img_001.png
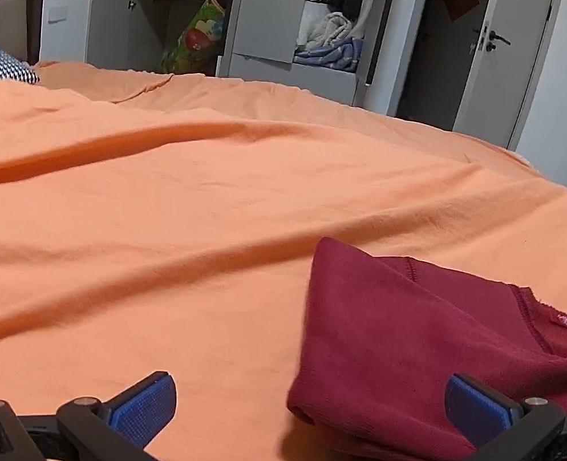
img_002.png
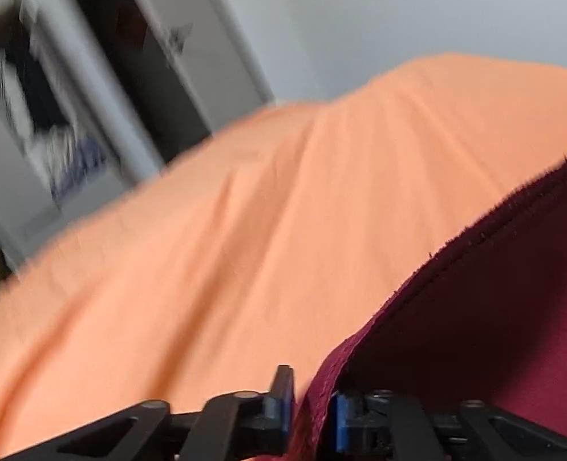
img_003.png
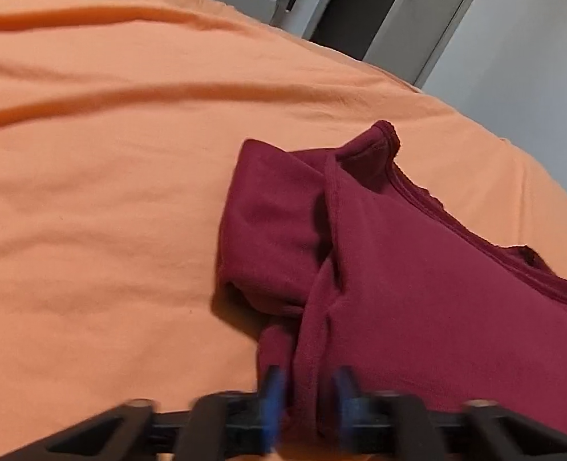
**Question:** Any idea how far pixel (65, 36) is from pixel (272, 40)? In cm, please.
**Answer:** 38 cm

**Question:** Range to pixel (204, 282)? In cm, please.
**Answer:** 22 cm

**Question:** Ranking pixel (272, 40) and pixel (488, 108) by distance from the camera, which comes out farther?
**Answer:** pixel (488, 108)

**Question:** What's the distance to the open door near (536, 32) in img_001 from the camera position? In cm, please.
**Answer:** 219 cm

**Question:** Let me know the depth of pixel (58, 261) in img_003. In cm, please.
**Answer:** 19 cm

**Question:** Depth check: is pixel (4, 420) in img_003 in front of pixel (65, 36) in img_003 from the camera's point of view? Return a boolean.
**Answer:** true

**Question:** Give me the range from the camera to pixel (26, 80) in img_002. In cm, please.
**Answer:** 231 cm

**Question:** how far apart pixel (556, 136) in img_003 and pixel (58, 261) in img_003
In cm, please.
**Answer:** 251 cm

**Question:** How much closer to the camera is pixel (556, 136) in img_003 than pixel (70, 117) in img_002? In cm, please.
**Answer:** 43 cm

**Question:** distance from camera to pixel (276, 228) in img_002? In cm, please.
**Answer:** 45 cm

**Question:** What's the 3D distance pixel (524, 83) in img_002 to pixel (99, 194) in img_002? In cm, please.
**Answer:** 257 cm

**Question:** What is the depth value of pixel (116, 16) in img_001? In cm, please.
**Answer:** 260 cm

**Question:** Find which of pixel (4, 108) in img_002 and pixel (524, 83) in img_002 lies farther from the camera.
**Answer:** pixel (4, 108) in img_002

